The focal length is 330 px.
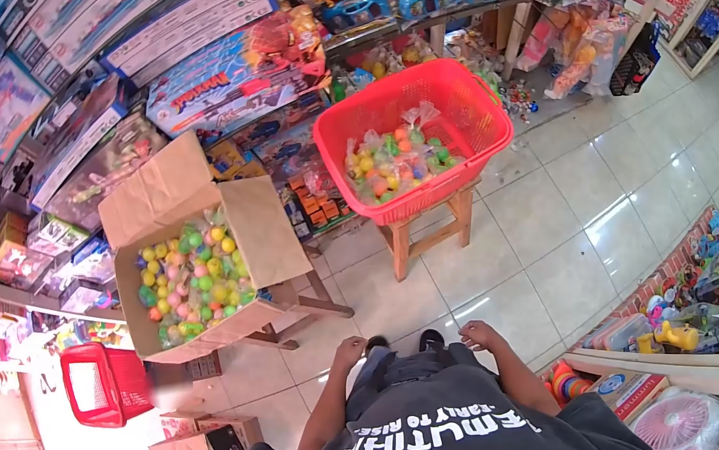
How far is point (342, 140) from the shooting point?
31.32 inches

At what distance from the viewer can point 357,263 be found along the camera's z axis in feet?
4.883

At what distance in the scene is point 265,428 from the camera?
4.409 ft

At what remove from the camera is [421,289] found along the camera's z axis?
142.9cm

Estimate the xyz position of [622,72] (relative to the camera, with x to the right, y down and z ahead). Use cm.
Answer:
(137.7, -81.7, 117.3)

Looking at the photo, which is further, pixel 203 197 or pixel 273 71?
pixel 203 197

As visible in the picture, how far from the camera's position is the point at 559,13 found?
3.131 feet

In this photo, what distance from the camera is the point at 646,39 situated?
1.010 metres

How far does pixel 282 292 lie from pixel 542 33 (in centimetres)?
139.7

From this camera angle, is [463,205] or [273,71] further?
[463,205]

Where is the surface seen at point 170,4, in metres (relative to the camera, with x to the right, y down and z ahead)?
(-0.405, -0.432, 0.467)

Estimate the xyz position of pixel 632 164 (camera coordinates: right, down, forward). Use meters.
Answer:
(1.613, -0.352, 1.418)

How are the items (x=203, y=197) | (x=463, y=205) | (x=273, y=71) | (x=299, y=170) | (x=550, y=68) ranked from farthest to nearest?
(x=550, y=68) → (x=299, y=170) → (x=463, y=205) → (x=203, y=197) → (x=273, y=71)

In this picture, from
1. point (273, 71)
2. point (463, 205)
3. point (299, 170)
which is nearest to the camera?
point (273, 71)

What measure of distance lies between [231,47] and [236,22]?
68mm

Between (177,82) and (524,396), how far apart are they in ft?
2.852

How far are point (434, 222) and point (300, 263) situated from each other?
95.1 cm

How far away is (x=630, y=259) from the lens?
4.150ft

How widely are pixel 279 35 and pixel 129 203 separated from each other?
563 millimetres

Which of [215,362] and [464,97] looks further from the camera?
[215,362]

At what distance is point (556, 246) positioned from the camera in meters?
1.363

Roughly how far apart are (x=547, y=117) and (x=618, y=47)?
60.8 cm

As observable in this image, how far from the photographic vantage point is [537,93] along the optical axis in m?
1.500
